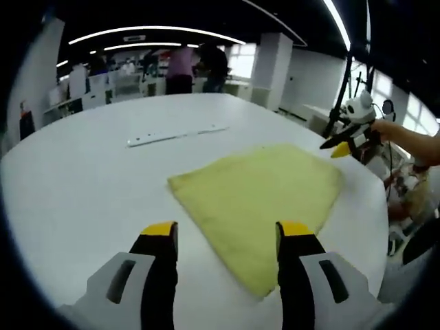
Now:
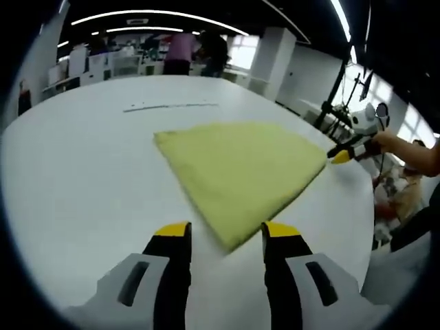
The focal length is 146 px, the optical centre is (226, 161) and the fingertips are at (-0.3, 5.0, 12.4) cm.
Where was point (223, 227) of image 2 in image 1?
[246, 272]
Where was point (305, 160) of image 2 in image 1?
[323, 187]
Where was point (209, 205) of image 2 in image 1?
[232, 253]
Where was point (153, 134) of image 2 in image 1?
[166, 180]
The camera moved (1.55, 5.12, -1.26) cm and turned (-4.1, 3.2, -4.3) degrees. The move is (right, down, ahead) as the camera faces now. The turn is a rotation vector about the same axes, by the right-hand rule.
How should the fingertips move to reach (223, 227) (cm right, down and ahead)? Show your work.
Match in image 1: (246, 272)
Lens distortion: too large to triangulate
Estimated depth ≈ 13.7 cm
Right of the camera ≈ -0.3 cm
Down from the camera ≈ 6.6 cm
From the fingertips = (right, down, depth) - fingertips = (-0.3, 6.6, 13.7) - (-0.3, 5.0, 12.4) = (0.0, 1.6, 1.3) cm
Would the fingertips close on that exact spot? maybe
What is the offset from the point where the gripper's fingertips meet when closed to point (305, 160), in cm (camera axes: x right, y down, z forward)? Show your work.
Match in image 1: (323, 187)
Lens distortion: too large to triangulate
Estimated depth ≈ 29.9 cm
Right of the camera ≈ 18.1 cm
Down from the camera ≈ -0.2 cm
From the fingertips = (right, down, depth) - fingertips = (18.1, -0.2, 29.9) - (-0.3, 5.0, 12.4) = (18.4, -5.2, 17.5) cm
Would the fingertips close on that exact spot? no
